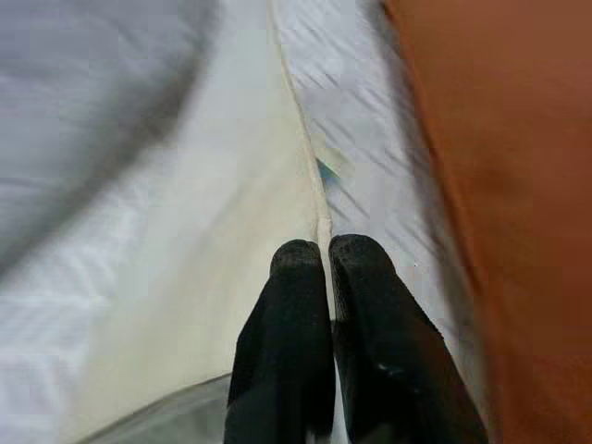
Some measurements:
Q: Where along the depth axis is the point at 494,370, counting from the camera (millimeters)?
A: Approximately 206 millimeters.
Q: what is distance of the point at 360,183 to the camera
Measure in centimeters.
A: Approximately 30.5 centimeters.
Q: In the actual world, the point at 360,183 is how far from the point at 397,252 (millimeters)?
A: Approximately 64 millimeters.
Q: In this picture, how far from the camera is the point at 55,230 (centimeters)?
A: Approximately 27.5 centimeters.
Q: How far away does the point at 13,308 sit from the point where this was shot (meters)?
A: Approximately 0.257 meters.
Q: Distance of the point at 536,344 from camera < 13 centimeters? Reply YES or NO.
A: NO.
